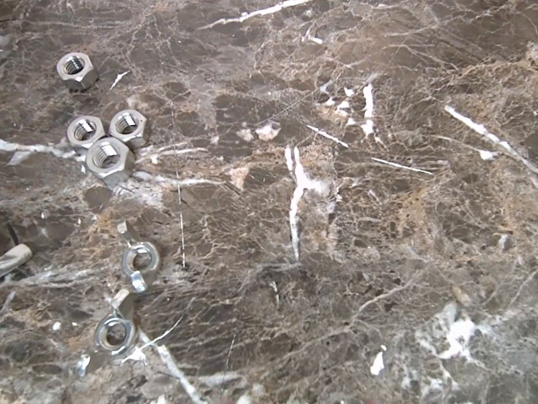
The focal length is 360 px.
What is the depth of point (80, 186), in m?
0.218
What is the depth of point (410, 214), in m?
0.219
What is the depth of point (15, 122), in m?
0.232
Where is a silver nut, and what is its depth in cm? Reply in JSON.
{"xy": [76, 68], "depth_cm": 24.5}
